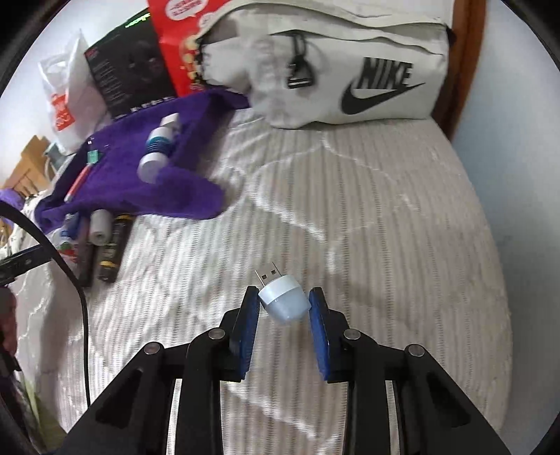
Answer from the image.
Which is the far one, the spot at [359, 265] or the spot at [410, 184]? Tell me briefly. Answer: I think the spot at [410, 184].
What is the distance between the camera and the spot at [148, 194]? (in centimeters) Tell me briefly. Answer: 16.4 centimeters from the camera.
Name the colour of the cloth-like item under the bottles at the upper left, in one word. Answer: Purple
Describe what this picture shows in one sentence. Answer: A gripper with dark jaws is positioned around a small pale object with a metal tip above a striped, light-coloured surface, with a Nike bag, a purple item and assorted small containers further back.
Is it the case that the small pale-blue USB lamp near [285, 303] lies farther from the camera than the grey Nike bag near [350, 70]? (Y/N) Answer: N
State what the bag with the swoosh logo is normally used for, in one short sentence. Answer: It is used for carrying and storing belongings.
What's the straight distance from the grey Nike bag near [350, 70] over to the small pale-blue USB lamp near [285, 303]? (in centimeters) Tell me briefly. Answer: Straight line: 23.4 centimeters.
